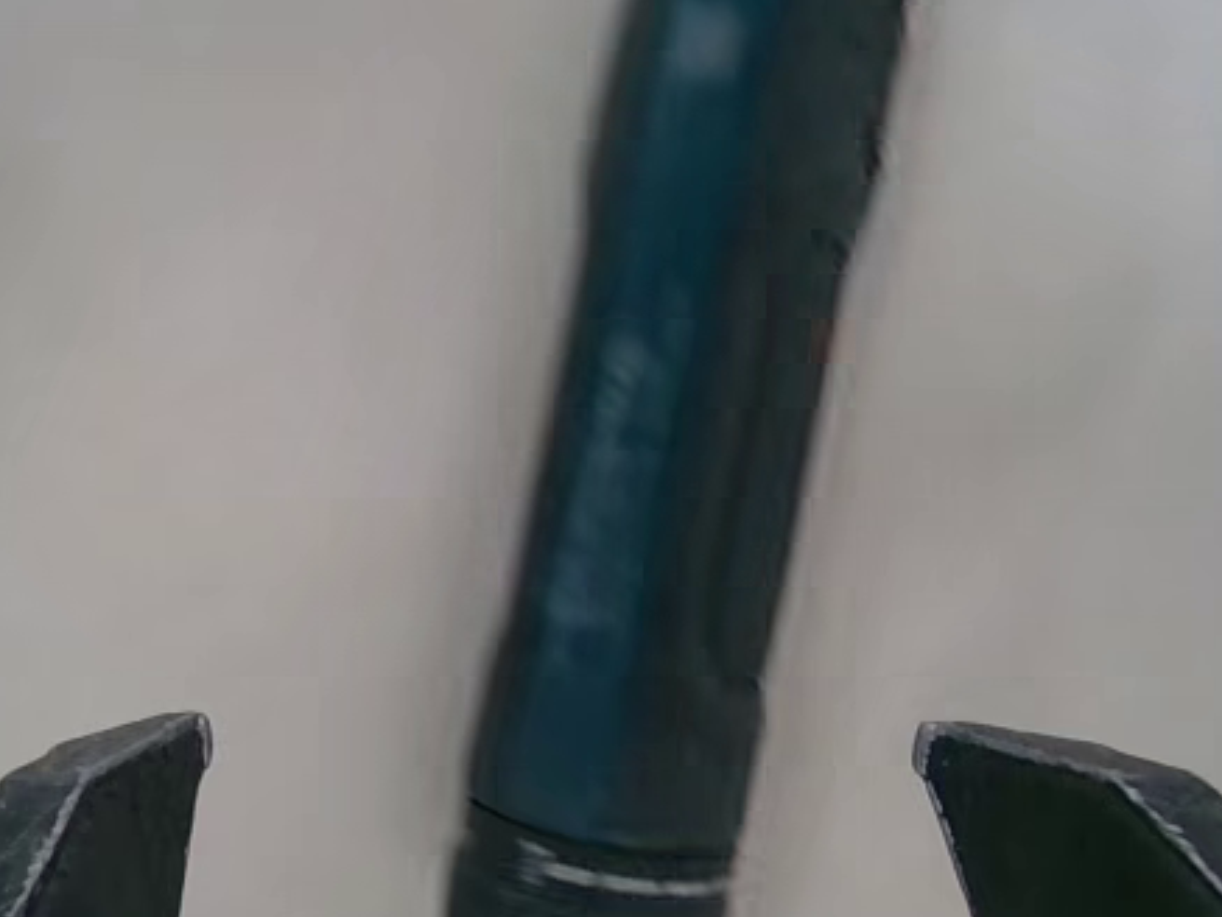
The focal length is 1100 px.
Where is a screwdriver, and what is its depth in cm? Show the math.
Position in the image: (736, 143)
Edge pixels: (516, 582), (771, 634)
Apparent size = sqrt((771 - 516)**2 + (634 - 582)**2) = 260 px
Actual size ~ 3.2 cm
Distance from the camera = focal length * actual size / apparent size = 1100 * 3.2 / 260 = 13.5 cm
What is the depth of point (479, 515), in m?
0.158
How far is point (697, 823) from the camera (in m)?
0.133
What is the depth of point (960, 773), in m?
0.099
